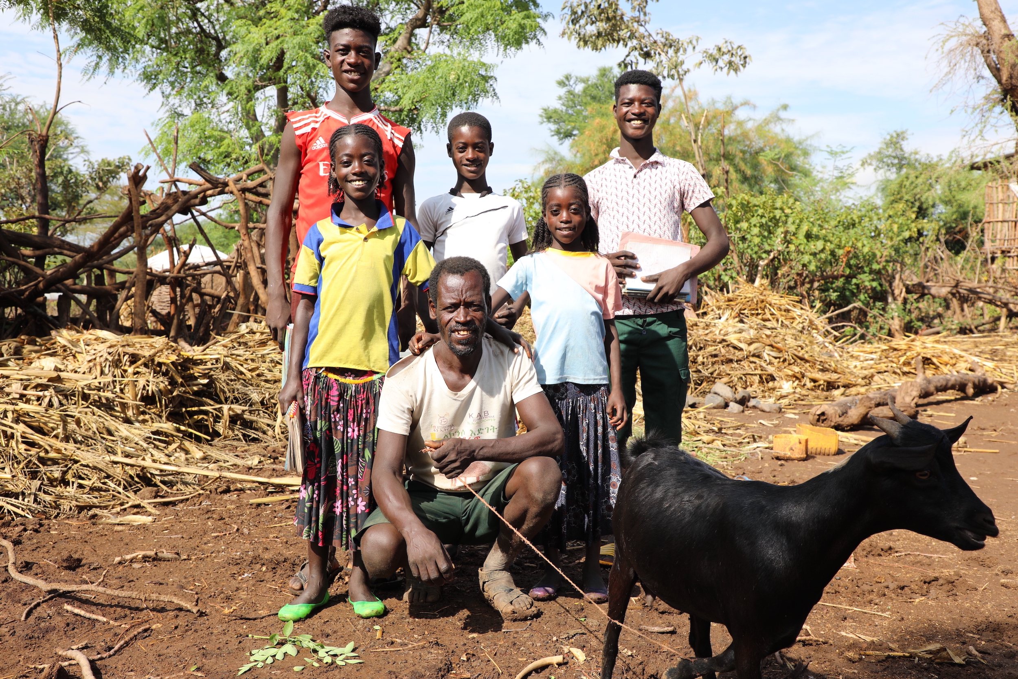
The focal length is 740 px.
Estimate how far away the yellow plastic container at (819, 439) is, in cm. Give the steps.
Opposite edges: (796, 433), (837, 433)
Real span ≈ 35.6 cm
Span in the image = 837 - 796 = 41 px
Depth = focal length × real span / span in the image = 740 × 35.6 / 41 = 642.5 cm
